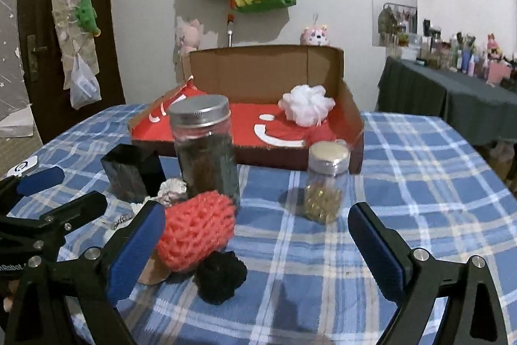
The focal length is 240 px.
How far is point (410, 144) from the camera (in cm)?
35.8
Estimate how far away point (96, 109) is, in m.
1.377
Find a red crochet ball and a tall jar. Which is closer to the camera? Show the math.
Red crochet ball: at (195, 230), depth ≈ 15.7 cm
Tall jar: at (203, 142), depth ≈ 20.0 cm
Compare the depths: 15.7 < 20.0
Closer: red crochet ball
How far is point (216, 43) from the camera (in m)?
1.352
